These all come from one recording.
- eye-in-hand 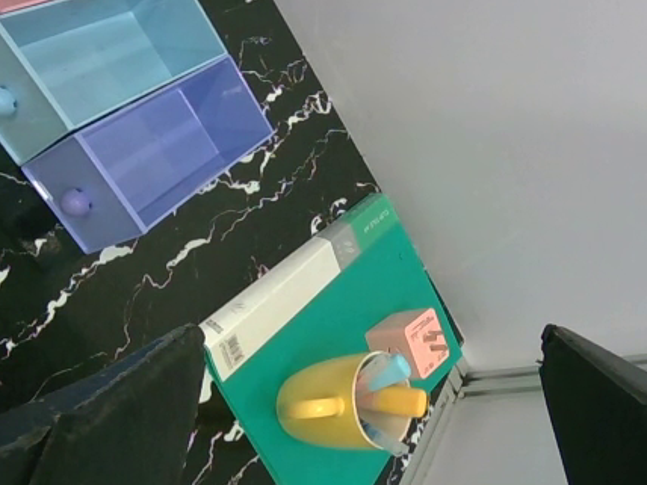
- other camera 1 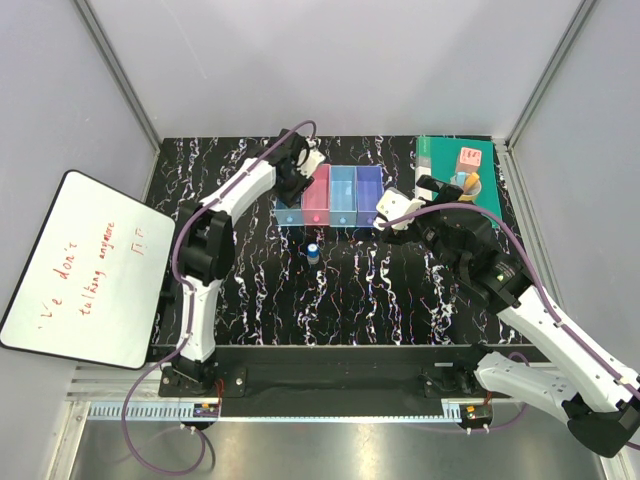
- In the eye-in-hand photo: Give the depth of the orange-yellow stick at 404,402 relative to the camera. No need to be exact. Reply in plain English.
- Approximately 20 inches.
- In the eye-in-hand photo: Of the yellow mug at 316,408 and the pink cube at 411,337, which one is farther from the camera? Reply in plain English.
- The pink cube, I'd say.
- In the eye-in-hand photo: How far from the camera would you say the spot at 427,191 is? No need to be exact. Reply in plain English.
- It's roughly 28 inches from the lens.
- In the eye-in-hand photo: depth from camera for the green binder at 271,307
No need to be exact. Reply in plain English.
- The camera is 22 inches from the green binder at 271,307.
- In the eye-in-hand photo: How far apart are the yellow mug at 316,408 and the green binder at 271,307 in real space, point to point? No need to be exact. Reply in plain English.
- About 5 inches apart.
